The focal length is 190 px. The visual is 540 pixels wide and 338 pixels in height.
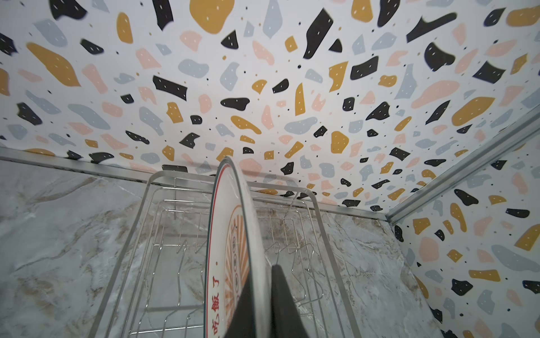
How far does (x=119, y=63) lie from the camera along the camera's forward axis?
28.8 cm

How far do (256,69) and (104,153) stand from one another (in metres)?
0.363

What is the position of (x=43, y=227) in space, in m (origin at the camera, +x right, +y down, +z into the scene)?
(-0.361, 0.090, 0.306)

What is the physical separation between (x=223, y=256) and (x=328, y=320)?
32.0cm

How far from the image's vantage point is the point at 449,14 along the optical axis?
264mm

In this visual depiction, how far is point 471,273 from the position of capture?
1.445 feet

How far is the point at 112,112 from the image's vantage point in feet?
1.119

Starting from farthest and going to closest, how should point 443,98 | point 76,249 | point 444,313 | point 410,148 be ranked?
point 444,313
point 410,148
point 443,98
point 76,249

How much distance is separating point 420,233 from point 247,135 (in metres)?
0.572

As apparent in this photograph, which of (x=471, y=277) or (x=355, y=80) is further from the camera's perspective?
(x=471, y=277)

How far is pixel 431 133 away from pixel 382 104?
6.18 inches

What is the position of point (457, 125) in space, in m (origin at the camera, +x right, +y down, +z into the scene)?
(0.401, -0.083, 0.395)

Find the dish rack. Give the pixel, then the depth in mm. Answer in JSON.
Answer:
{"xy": [163, 222], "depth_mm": 369}

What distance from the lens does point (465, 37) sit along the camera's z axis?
0.932 ft

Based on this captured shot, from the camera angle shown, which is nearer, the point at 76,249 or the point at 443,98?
the point at 76,249

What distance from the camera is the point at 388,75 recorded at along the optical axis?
0.319 m

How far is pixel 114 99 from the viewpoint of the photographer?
325mm

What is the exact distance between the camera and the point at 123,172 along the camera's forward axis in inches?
16.25

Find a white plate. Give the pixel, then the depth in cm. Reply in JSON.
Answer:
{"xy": [231, 234], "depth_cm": 15.6}
